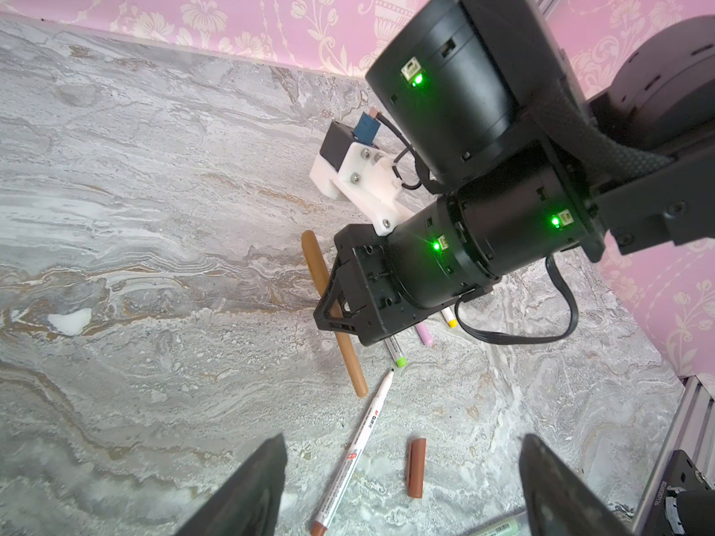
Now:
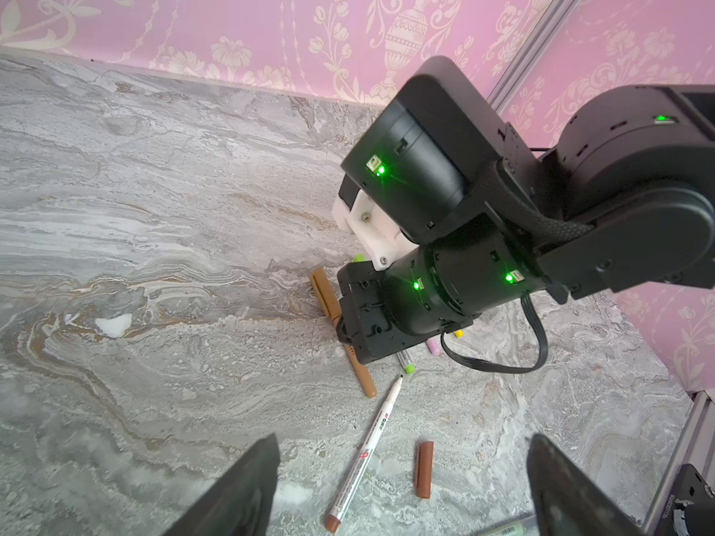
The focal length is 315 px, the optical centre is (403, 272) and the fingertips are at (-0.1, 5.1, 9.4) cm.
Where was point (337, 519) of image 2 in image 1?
[323, 525]
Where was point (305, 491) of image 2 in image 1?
[288, 496]
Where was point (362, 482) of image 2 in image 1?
[351, 484]
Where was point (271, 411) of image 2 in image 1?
[252, 411]
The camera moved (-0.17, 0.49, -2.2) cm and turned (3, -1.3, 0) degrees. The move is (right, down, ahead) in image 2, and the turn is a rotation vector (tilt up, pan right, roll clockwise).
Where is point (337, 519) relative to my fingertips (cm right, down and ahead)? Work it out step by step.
Match in image 1: (323, 525)
Lens distortion: small
Corrected for the turn = (323, 525) rotated by (-3, 1.3, 0) degrees = (327, 552)
Shift in y = 552 - 519 = 33 px
Pixels from centre = 552 - 272 = 280 px
Depth = (focal length * move down - pixels from centre * move ahead) / shift = (315 * 0.49 - 280 * (-2.2)) / 33 = (154.35 - (-616)) / 33 = 770.35 / 33 = 23.3 cm
Right of the camera ~ -4.9 cm
Down from the camera ~ 17.1 cm
From the fingertips = (right, down, depth) - fingertips = (-4.9, 17.1, 23.3) - (-0.1, 5.1, 9.4) = (-4.8, 12.0, 13.9) cm
Would closing now pinch that exact spot? no
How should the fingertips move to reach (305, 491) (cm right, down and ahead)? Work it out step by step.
Match in image 1: (288, 496)
Lens distortion: small
Corrected for the turn = (288, 496) rotated by (-3, 1.3, 0) degrees = (292, 520)
Shift in y = 520 - 491 = 29 px
Pixels from centre = 520 - 272 = 248 px
Depth = (focal length * move down - pixels from centre * move ahead) / shift = (315 * 0.49 - 248 * (-2.2)) / 29 = (154.35 - (-545.6)) / 29 = 699.95 / 29 = 24.1 cm
Right of the camera ~ -7.5 cm
Down from the camera ~ 15.7 cm
From the fingertips = (right, down, depth) - fingertips = (-7.5, 15.7, 24.1) - (-0.1, 5.1, 9.4) = (-7.4, 10.6, 14.7) cm
Would closing now pinch that exact spot? no
